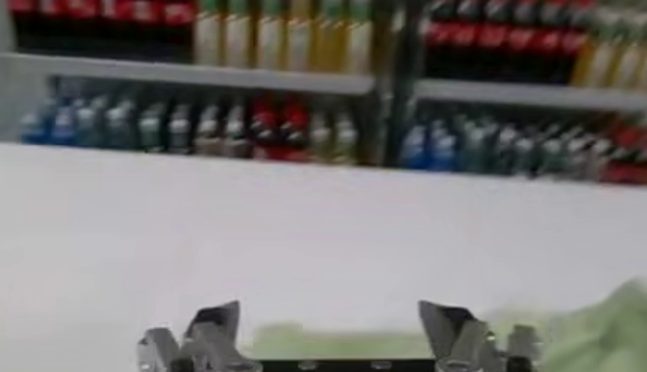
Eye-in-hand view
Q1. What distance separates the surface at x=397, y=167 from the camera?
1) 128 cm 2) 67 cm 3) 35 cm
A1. 1

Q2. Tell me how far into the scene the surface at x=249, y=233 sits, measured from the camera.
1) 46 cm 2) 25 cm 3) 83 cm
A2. 1

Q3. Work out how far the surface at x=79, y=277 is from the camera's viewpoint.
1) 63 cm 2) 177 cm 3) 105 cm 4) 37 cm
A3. 4

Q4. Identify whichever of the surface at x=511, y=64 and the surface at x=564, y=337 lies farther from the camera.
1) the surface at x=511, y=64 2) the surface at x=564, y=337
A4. 1

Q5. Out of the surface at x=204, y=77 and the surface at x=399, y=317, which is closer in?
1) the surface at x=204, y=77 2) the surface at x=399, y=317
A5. 2

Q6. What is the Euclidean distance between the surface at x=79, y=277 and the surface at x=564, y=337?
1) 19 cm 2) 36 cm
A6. 2

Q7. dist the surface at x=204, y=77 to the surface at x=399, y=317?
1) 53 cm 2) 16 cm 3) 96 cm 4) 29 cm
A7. 3

